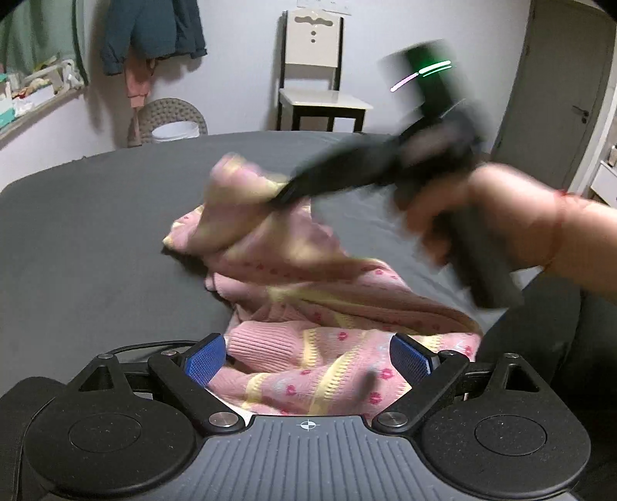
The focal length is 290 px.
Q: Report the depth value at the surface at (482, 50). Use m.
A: 1.4
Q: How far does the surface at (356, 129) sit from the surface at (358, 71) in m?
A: 0.5
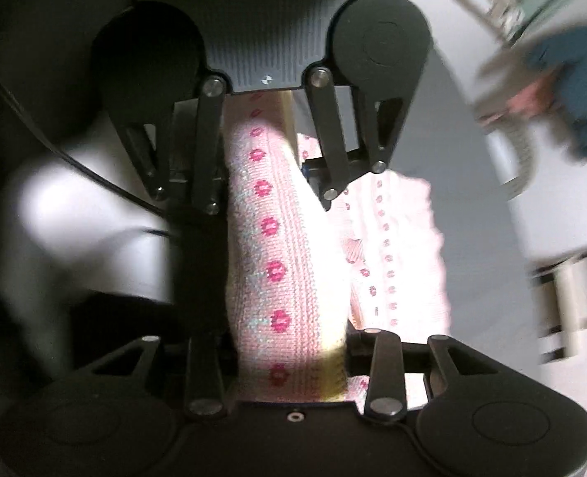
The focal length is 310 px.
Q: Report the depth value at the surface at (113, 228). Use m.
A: 0.2
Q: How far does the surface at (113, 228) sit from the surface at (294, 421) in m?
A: 0.2
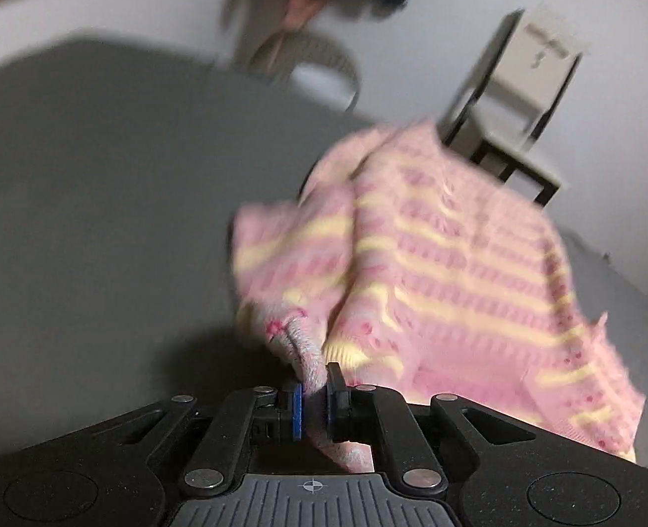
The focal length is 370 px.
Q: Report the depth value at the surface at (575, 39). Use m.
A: 1.1
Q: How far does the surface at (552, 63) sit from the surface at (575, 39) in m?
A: 0.2
